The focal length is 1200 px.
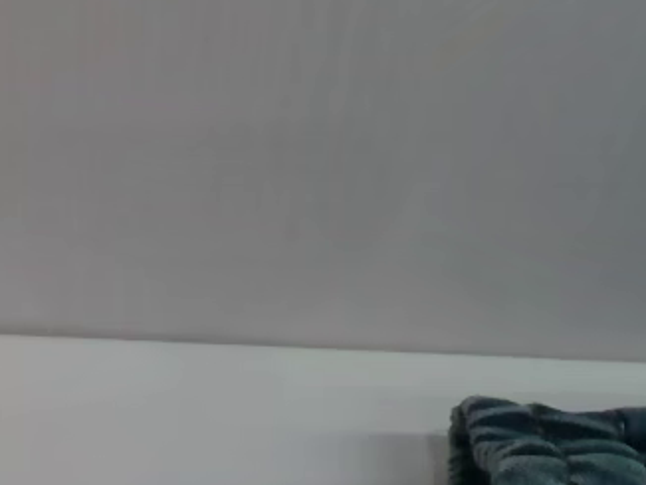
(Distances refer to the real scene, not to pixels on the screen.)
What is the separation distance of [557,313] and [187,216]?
4.47 inches

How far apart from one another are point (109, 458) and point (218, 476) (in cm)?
2.8

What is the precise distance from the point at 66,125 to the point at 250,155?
0.145 feet

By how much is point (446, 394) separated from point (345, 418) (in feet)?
0.106

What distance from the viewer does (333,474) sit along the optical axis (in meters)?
0.314

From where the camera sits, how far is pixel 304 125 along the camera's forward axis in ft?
0.952

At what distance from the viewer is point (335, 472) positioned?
1.031ft

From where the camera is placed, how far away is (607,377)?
0.360m

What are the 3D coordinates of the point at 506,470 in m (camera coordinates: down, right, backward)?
(0.051, 0.041, -0.271)

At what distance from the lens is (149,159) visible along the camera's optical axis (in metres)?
0.293

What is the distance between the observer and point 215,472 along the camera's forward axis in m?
0.307

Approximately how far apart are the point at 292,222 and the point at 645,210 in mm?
93

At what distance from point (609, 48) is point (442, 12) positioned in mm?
41

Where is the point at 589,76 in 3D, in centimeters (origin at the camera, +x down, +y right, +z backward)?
(-3.9, 6.2, -28.9)

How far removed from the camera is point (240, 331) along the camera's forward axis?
0.342 metres

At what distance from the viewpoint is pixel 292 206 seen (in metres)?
0.309

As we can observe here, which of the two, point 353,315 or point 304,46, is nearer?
point 304,46

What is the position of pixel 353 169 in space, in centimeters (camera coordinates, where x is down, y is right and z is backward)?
(-1.8, 0.8, -30.1)

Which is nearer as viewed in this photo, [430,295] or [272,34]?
[272,34]

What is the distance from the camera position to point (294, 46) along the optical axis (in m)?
0.274
